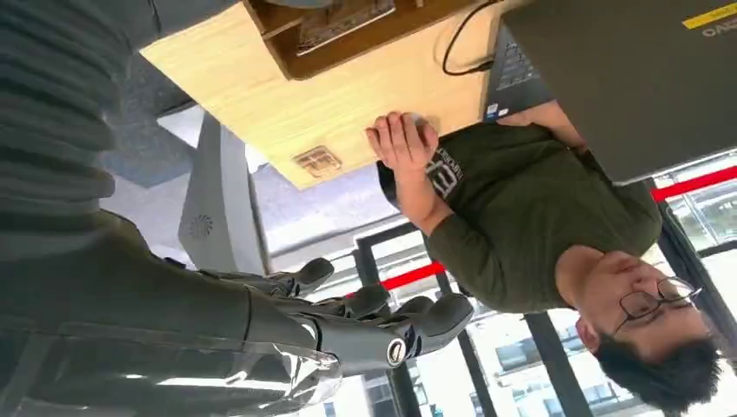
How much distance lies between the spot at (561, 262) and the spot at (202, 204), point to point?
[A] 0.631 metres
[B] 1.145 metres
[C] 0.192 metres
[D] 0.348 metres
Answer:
B
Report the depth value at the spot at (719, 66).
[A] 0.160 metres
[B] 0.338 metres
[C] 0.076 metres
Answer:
B
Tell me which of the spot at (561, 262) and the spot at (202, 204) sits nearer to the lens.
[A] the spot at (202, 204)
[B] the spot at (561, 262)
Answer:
B
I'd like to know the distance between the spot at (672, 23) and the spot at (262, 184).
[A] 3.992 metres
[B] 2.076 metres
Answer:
B
